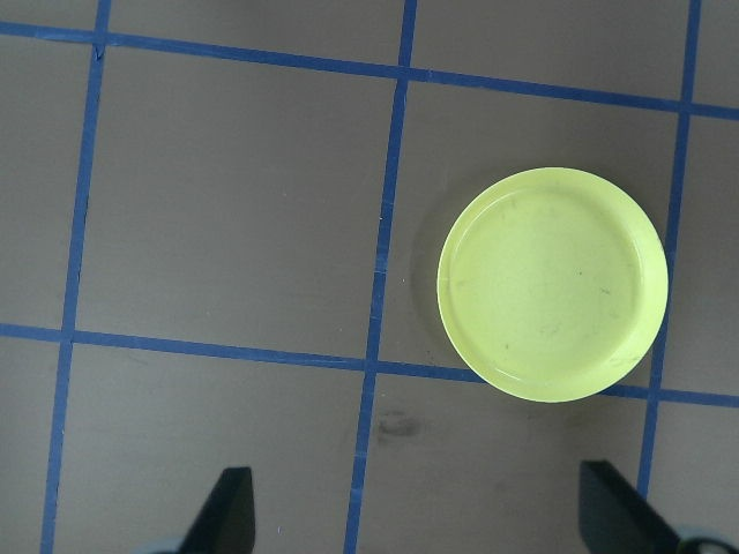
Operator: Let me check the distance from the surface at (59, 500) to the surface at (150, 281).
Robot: approx 19.2 centimeters
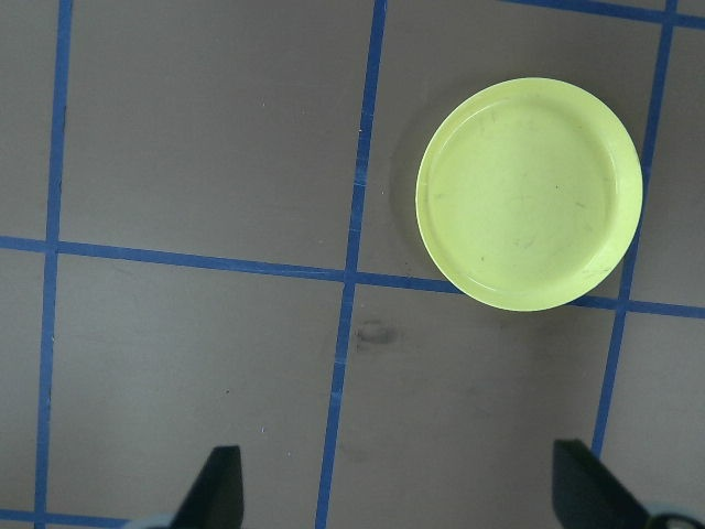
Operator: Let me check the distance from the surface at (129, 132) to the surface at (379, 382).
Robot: approx 28.9 centimeters
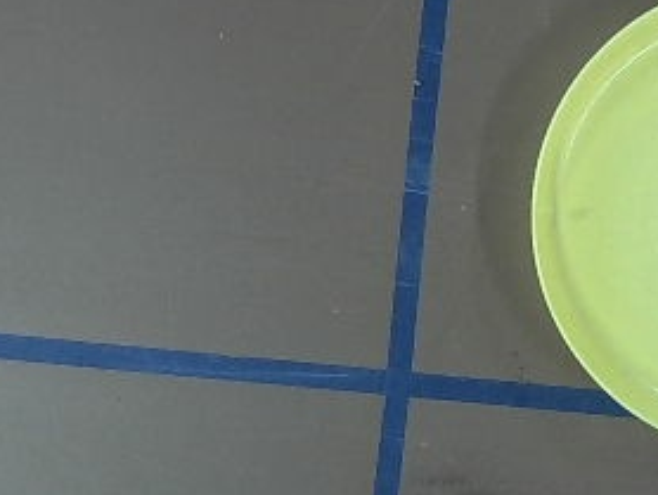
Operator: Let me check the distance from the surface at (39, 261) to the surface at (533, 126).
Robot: approx 20.1 centimeters
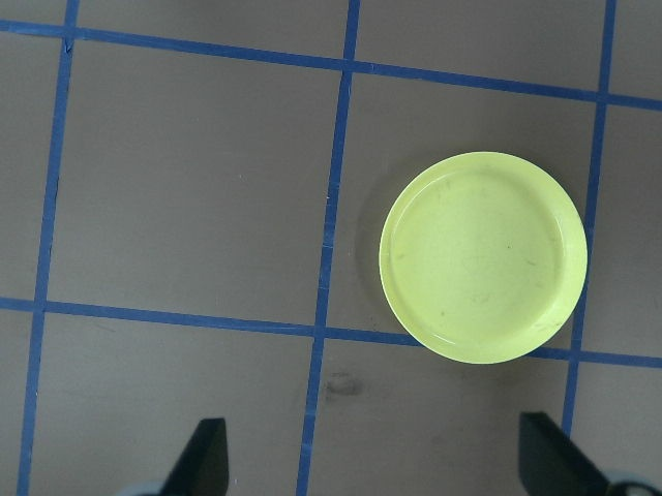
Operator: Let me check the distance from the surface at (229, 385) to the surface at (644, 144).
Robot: approx 43.6 centimeters
